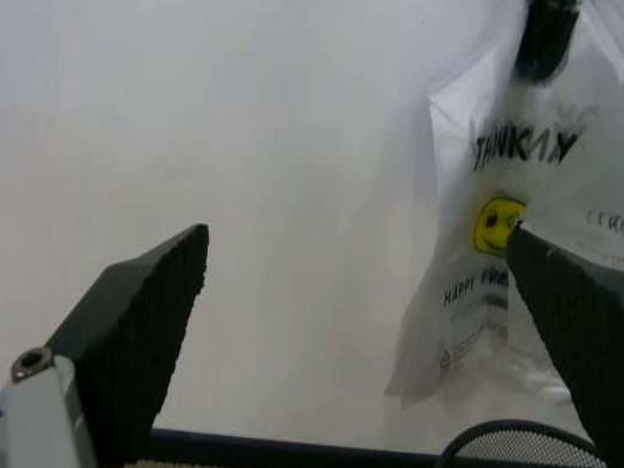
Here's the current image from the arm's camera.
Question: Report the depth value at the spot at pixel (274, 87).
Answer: It's roughly 50.3 centimeters from the lens.

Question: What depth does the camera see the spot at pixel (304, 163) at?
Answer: 52.6 centimeters.

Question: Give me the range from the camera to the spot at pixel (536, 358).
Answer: The depth is 51.8 centimeters.

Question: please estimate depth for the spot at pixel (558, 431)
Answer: It's roughly 38.2 centimeters from the lens.

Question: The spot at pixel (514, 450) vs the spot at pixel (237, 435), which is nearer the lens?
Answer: The spot at pixel (514, 450), by the look of it.

